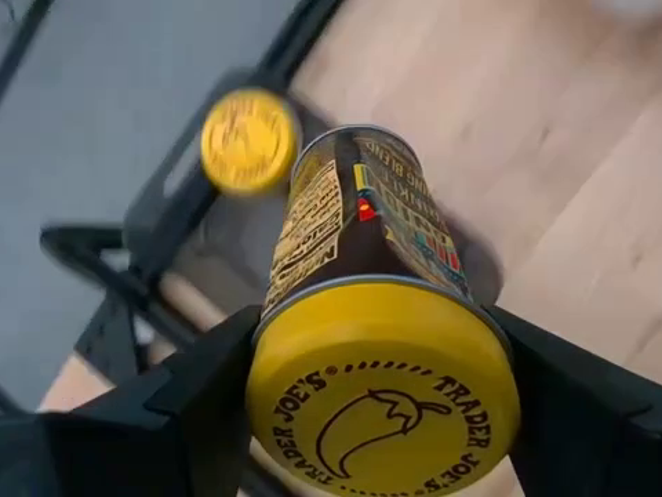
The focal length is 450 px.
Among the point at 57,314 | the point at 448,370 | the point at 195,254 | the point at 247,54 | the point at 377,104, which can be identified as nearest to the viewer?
the point at 448,370

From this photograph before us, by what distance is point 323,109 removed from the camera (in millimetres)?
322

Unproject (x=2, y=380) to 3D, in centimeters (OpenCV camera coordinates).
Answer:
(-103.6, 41.5, 138.7)

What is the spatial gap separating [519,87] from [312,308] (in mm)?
285

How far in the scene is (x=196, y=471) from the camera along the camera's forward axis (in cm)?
6.2

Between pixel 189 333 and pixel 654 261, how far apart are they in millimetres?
321

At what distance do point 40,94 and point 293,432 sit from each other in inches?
63.16

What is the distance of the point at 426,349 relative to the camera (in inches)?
2.54

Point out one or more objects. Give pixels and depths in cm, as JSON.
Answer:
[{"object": "yellow-lidded spice jar", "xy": [360, 236], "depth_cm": 8.5}]

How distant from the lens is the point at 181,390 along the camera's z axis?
0.064 meters

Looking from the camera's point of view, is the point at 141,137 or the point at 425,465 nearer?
the point at 425,465

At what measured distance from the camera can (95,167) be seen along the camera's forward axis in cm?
130.0

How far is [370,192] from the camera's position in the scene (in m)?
0.105

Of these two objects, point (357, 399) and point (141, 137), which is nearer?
point (357, 399)

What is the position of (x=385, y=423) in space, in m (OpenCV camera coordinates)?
(0.009, 0.028, 0.072)

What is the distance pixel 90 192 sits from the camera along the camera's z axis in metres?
1.305

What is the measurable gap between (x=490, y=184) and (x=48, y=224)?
1411 mm

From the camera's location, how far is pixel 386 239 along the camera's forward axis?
8.4 centimetres
